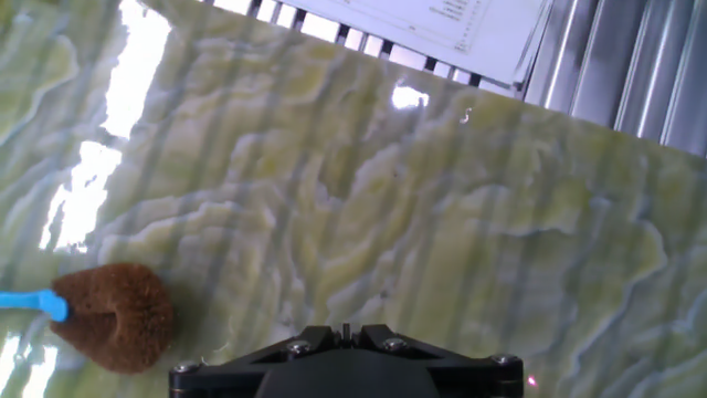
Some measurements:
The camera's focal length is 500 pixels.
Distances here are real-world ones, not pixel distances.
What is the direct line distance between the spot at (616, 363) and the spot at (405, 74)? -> Just about 28.7 centimetres.
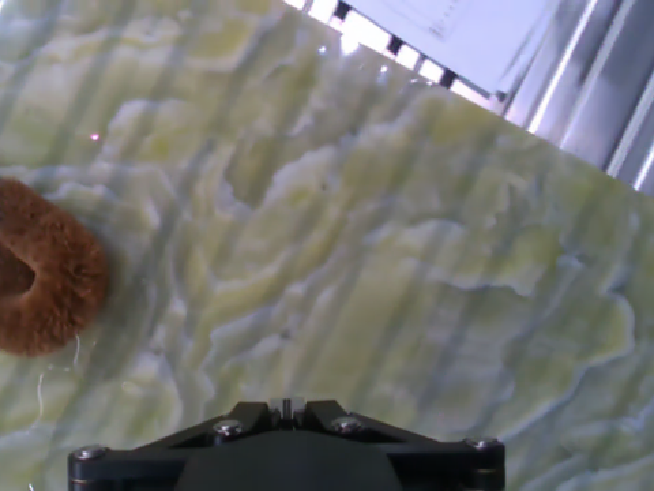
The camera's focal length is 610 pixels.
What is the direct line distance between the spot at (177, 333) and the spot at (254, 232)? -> Just about 8.1 centimetres.
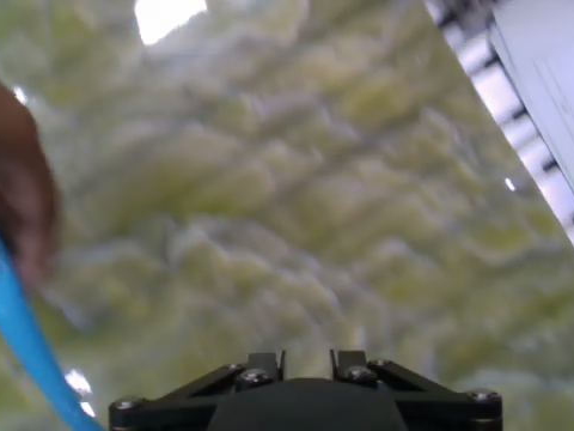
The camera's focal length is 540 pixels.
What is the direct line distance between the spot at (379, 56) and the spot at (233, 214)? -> Just about 15.0 centimetres.
